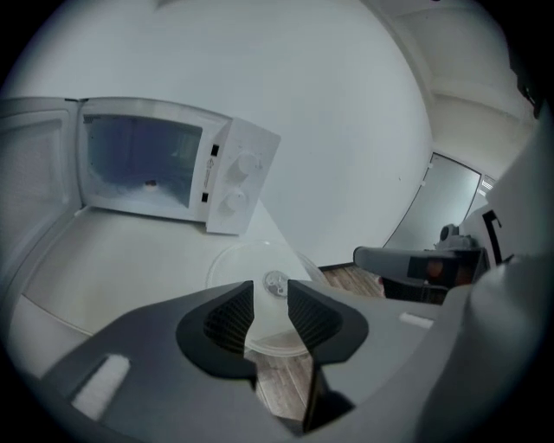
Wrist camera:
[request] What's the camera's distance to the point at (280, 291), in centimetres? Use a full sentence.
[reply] Seen from the camera, the point at (280, 291) lies at a depth of 23.6 cm.
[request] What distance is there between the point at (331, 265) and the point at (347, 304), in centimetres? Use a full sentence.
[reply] A straight line from the point at (331, 265) to the point at (347, 304) would be 164.9 cm long.
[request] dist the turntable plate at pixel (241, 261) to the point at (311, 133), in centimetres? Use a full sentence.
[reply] The 3D distance between the turntable plate at pixel (241, 261) and the point at (311, 133) comes to 69.5 cm.
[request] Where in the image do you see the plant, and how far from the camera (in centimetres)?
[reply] I don't see any plant in this image.
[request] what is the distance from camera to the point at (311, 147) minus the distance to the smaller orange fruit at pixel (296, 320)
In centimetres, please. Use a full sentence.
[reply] The camera can't see the smaller orange fruit from here.
